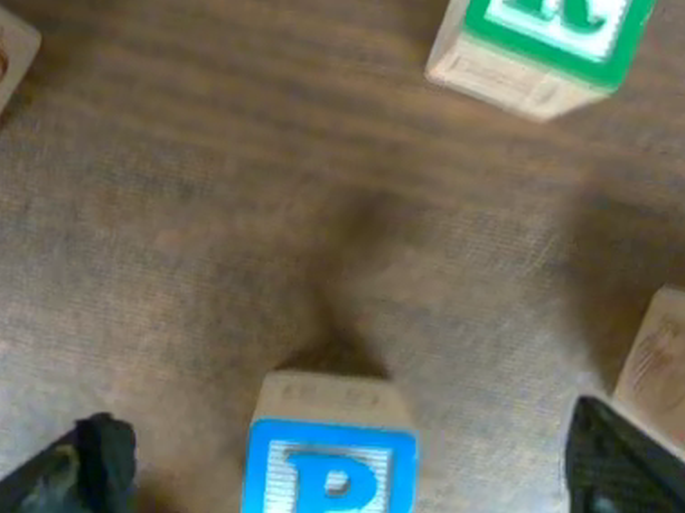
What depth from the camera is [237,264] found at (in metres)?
0.134

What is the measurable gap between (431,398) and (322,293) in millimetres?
35

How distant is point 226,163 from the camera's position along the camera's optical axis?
13.2 cm

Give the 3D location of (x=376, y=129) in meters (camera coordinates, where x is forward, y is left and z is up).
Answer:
(0.133, -0.008, 0.029)

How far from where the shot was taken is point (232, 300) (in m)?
0.135

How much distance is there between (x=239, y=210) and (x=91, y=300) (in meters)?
0.040

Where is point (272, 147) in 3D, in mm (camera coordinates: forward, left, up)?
(132, 16, 25)

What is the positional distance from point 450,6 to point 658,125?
5.5 centimetres

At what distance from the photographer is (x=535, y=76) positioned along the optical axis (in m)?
0.108

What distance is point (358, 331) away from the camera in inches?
5.36

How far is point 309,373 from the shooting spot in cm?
13.6

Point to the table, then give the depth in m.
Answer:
(203, 235), 0.133 m

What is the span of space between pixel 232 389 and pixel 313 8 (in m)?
0.089

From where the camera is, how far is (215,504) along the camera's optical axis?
0.138m

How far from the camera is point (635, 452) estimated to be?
0.255ft
